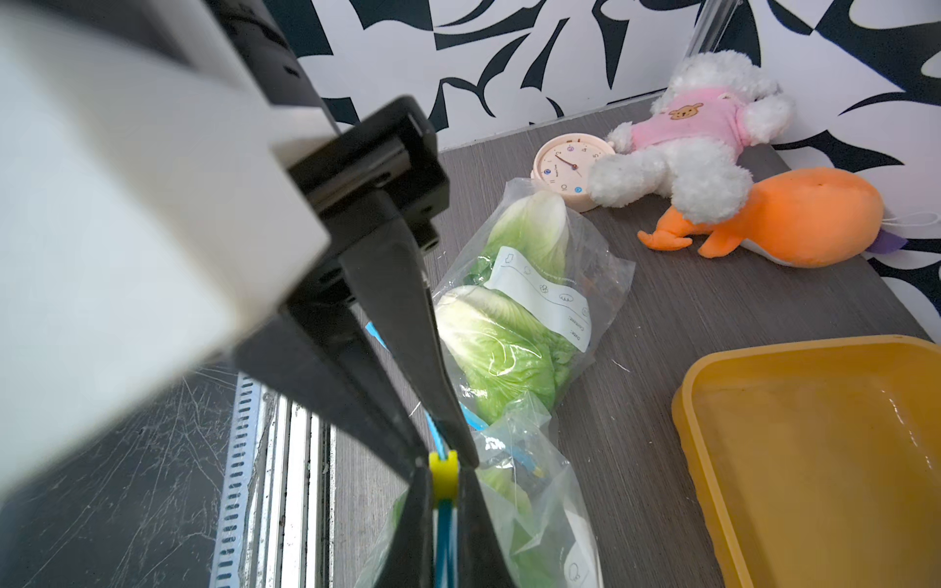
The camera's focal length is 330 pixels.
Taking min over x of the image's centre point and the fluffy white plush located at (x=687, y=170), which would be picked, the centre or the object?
The centre.
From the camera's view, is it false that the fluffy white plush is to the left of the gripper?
Yes.
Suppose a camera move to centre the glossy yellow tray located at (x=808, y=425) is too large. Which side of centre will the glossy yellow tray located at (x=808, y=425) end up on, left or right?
Left.
